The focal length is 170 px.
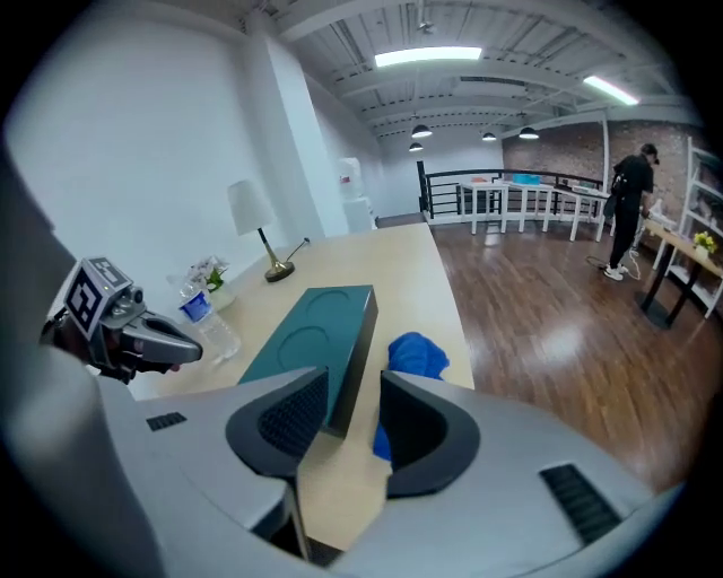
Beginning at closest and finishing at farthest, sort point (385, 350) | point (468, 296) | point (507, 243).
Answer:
point (385, 350) → point (468, 296) → point (507, 243)

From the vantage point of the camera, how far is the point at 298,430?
2.52 inches

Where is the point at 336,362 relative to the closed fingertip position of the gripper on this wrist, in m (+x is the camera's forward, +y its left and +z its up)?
(0.088, 0.020, -0.037)

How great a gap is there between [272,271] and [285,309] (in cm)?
28.5

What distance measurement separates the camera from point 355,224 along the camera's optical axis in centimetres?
189.1

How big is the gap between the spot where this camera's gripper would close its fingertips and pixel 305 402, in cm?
4.1

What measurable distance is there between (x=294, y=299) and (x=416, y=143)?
5612 mm

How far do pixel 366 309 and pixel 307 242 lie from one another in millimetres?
872

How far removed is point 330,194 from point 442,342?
1.573 metres

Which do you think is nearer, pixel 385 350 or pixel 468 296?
pixel 385 350

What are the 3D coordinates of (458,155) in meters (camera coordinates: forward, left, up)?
(3.657, -2.811, 3.766)

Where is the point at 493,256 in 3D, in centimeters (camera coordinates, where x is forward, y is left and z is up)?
(171.0, -161.6, 37.8)

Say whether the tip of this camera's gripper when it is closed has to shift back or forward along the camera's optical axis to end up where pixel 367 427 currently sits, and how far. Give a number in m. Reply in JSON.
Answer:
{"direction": "forward", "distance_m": 0.070}

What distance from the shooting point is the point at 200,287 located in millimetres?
459

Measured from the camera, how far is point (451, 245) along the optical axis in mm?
2184

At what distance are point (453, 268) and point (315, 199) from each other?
5.084 ft

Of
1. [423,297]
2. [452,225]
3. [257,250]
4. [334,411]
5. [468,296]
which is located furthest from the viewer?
[452,225]

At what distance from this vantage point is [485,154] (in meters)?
3.409

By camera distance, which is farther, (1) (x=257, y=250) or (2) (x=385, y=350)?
(1) (x=257, y=250)

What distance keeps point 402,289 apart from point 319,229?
44.22 inches

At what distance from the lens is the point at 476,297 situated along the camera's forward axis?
1.282 m

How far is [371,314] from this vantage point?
29.4 centimetres

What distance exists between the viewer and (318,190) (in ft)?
4.093

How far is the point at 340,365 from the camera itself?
0.191 m

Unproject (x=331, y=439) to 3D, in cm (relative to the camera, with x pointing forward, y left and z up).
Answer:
(17.1, 3.4, -19.1)

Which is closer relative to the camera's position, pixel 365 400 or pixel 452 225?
pixel 365 400

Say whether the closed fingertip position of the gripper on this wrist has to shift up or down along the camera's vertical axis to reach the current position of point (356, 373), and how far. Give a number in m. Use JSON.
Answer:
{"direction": "down", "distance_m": 0.061}
